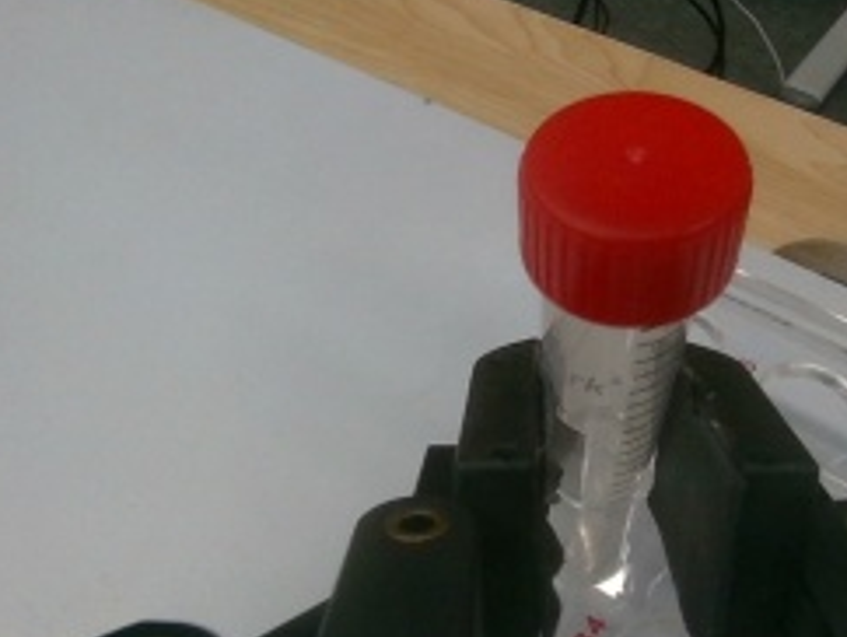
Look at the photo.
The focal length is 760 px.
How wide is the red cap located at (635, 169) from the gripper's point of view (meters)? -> about 0.016m
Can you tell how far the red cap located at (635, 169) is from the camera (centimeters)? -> about 5.6cm
